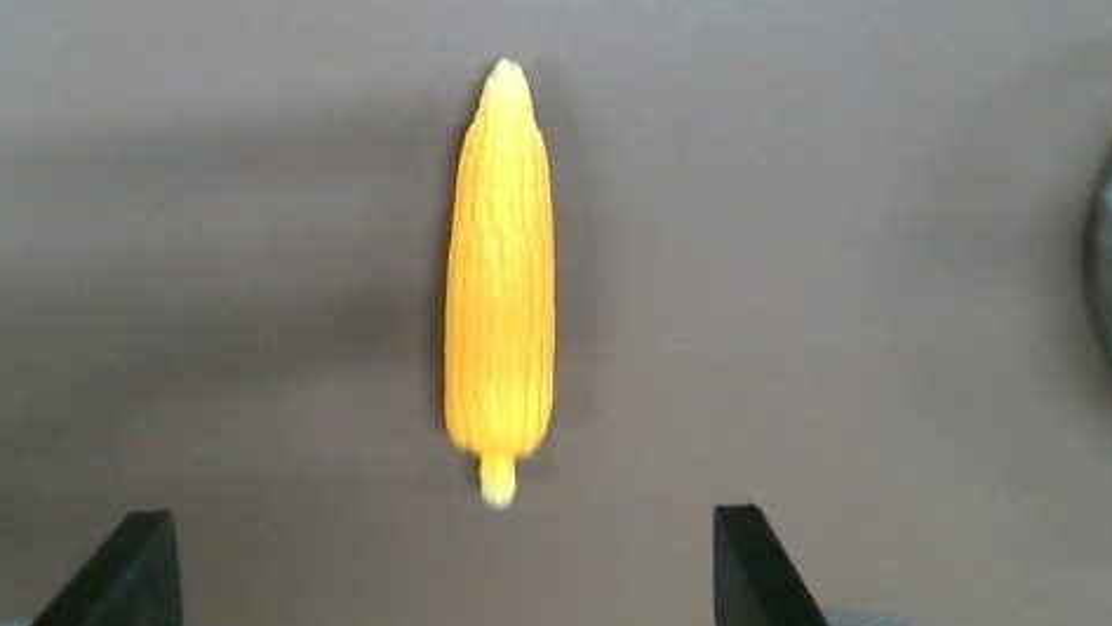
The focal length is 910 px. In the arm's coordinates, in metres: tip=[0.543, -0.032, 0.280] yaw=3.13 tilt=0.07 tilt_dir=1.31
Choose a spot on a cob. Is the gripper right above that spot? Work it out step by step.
Cob: at (499, 281)
Spot straight below the gripper: (487, 228)
Offset right in the image ≈ 0.005 m
Offset up in the image ≈ -0.022 m
Image right, in the arm's axes = (cos(yaw), sin(yaw)) = (cos(3.13), sin(3.13)) = (-1.000, 0.012)
Image up, in the arm's axes = (-sin(yaw), cos(yaw)) = (-0.012, -1.000)
Move = offset right · image right + offset up · image up = 0.005 · (-1.000, 0.012) + (-0.022) · (-0.012, -1.000) = (-0.005, 0.022) m
New position = tip + move = (0.543, -0.032) + (-0.005, 0.022) = (0.538, -0.010) m
Length of the move = √((-0.005)² + 0.022²) = 0.023 m
Lined up (within 0.02 m)? 0.023 ≥ 0.02, so no
